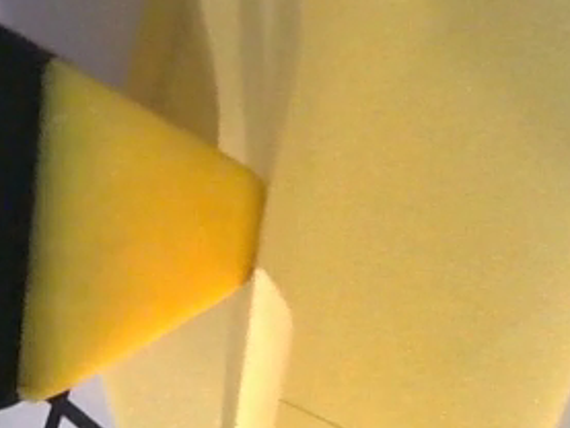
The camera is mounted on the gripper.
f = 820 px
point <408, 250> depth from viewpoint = 12.9 centimeters
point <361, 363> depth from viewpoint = 13.2 centimeters
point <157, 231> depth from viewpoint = 8.8 centimeters
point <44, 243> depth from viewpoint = 7.8 centimeters
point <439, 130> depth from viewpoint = 12.7 centimeters
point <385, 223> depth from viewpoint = 13.1 centimeters
